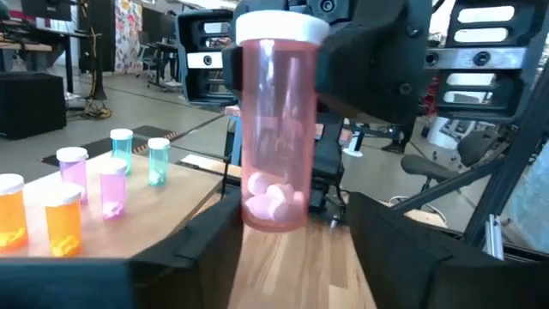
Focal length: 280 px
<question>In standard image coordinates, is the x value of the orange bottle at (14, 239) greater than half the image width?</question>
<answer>no</answer>
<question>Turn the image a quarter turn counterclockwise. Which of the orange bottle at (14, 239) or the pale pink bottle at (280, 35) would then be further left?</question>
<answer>the pale pink bottle</answer>
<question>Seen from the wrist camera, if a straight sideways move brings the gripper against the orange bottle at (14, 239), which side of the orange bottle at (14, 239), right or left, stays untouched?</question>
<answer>left</answer>
